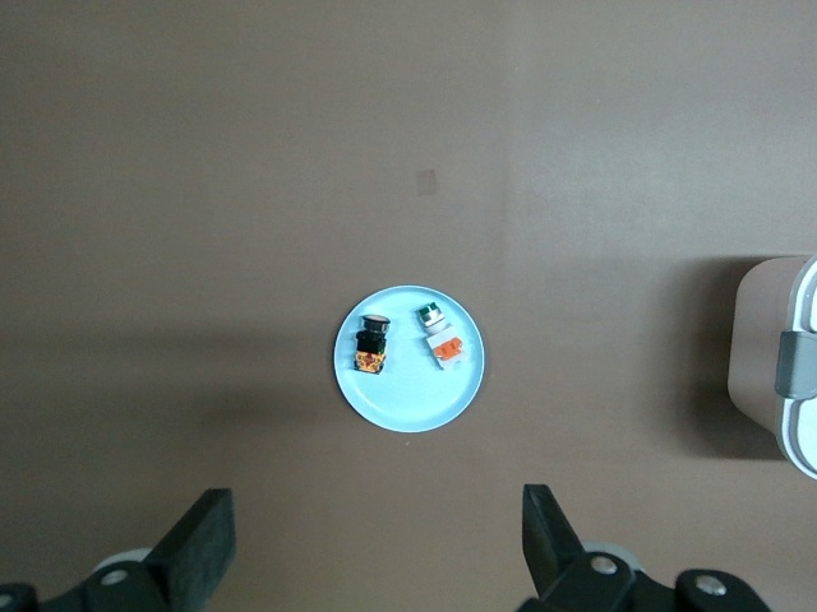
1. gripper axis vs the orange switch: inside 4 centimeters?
No
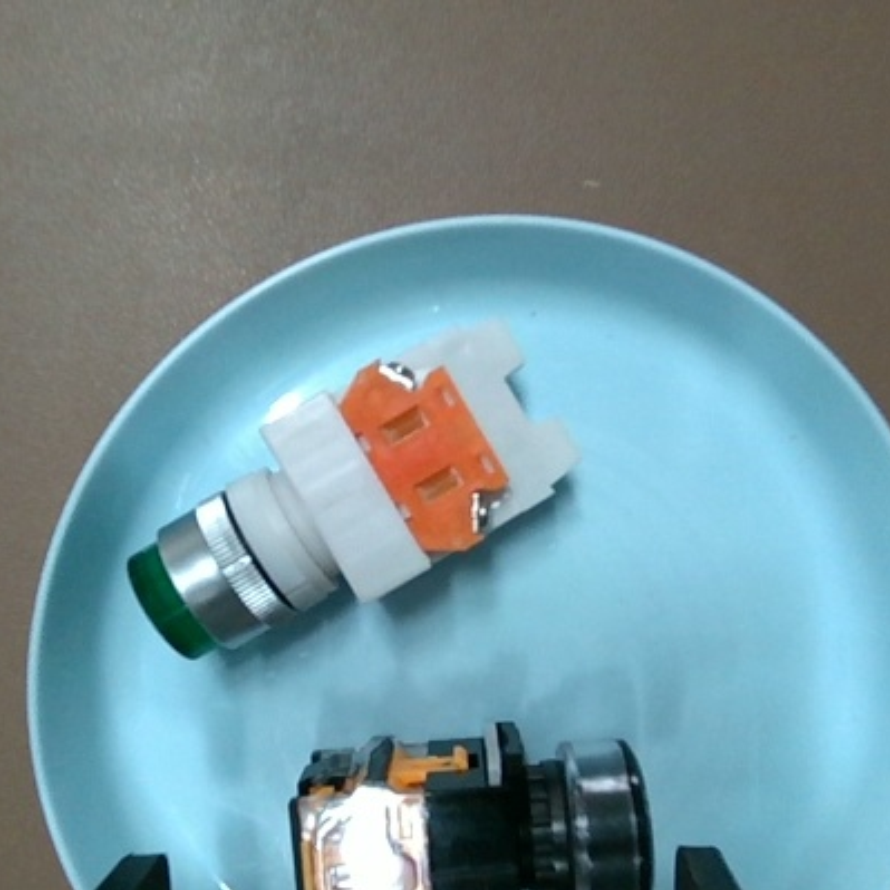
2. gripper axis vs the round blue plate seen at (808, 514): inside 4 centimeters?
No
